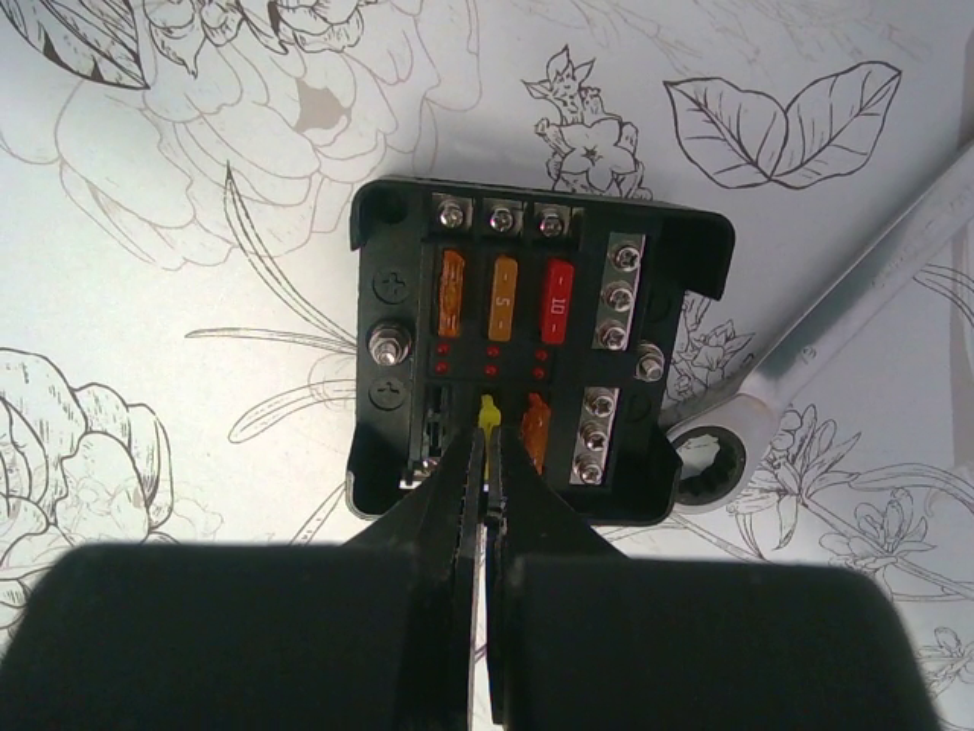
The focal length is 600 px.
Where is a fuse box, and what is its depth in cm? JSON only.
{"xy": [522, 308], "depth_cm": 14.8}
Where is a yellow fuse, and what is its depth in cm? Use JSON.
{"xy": [506, 267], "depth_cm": 14.1}
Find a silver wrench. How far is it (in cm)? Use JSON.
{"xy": [741, 422], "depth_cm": 18.2}
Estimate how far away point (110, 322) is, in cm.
16.3
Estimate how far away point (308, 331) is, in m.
0.170
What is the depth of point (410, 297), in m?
0.150
